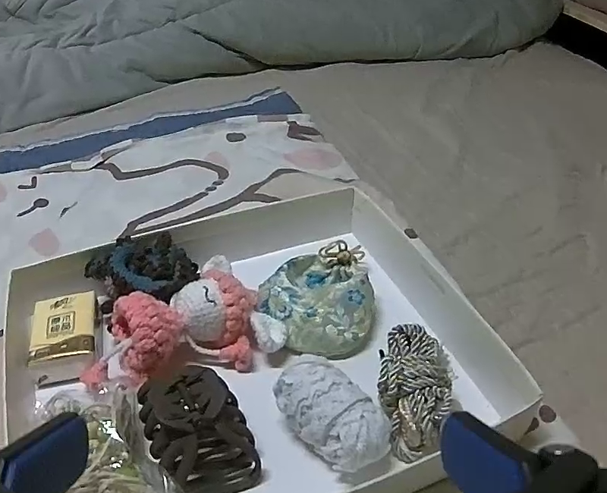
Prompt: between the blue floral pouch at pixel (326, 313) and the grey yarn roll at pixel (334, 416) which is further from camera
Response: The blue floral pouch

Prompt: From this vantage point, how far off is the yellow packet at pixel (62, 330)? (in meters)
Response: 0.392 meters

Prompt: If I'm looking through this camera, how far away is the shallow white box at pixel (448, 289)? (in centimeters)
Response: 40.5 centimeters

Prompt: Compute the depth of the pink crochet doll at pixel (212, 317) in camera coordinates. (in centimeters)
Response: 38.7 centimeters

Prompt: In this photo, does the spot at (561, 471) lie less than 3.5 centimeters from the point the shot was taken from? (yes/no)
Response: No

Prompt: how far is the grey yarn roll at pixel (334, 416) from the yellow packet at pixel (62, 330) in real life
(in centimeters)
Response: 21.5 centimeters

